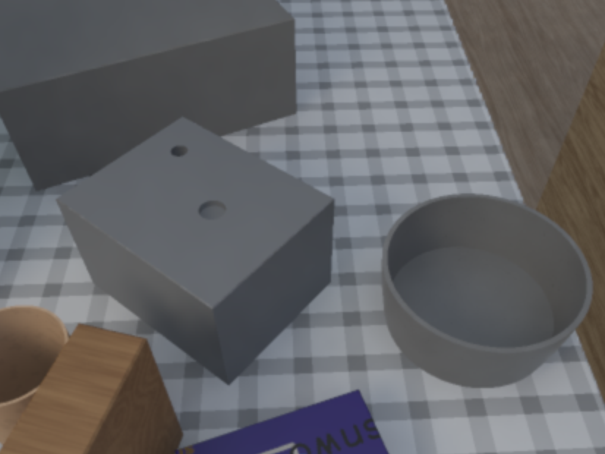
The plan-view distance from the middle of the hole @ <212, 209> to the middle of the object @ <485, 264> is 119 mm.
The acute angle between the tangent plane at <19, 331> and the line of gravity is 1 deg.
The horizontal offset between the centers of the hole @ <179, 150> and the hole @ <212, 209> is 43 mm.
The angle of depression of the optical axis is 46 deg.
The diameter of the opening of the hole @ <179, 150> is 8 mm.
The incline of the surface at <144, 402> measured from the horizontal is 90 deg.
